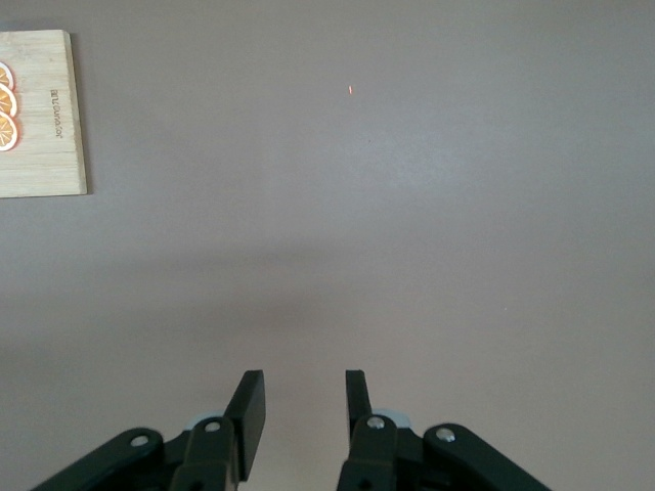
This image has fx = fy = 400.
<question>The point at (x=219, y=463) and the point at (x=39, y=118): which of them is farther from the lens? Tell me briefly.</question>
<answer>The point at (x=39, y=118), by depth.</answer>
<question>Measure the straight-line distance from the point at (x=219, y=463) to the point at (x=167, y=365). A rough figure will do. Tell me briefly.</question>
<answer>Just about 62 centimeters.</answer>
<question>From this vantage point, how far off is the point at (x=41, y=123)? A rough figure will do. Tell me briefly.</question>
<answer>59 centimeters, roughly.</answer>
<question>What's the range from the camera to the point at (x=580, y=470)? A rough figure will do. Tell me briefly.</question>
<answer>Estimated at 64 centimeters.</answer>
<question>Estimate depth: the point at (x=167, y=365). A rough figure will do. Tell me briefly.</question>
<answer>64 centimeters, roughly.</answer>
<question>Distance of the point at (x=486, y=399) from the lens? A rough figure will do. Answer in a sentence.</question>
<answer>The depth is 63 centimeters.</answer>
<question>What's the range from the camera to the point at (x=2, y=316)? A rough figure will do. Tell me briefly.</question>
<answer>Estimated at 64 centimeters.</answer>
